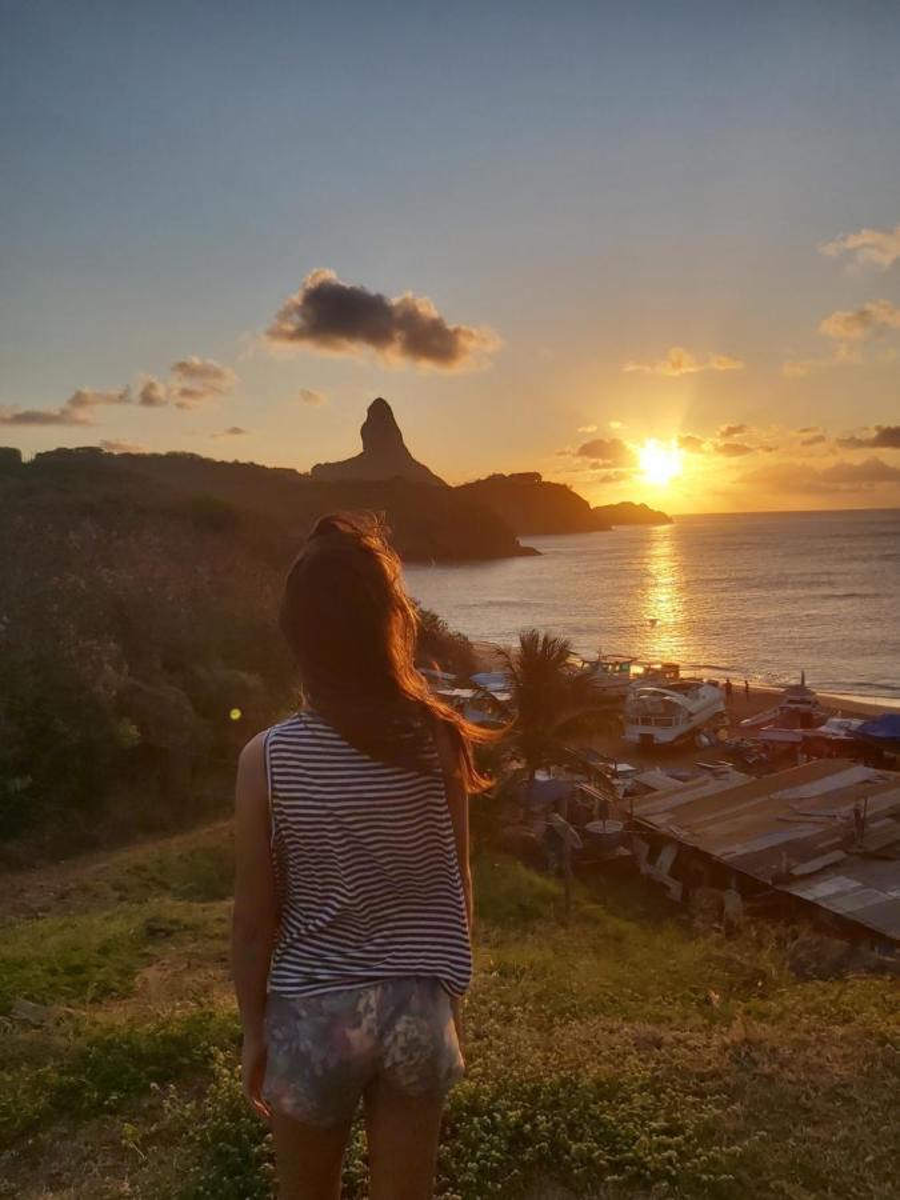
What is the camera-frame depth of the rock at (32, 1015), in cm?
653.9
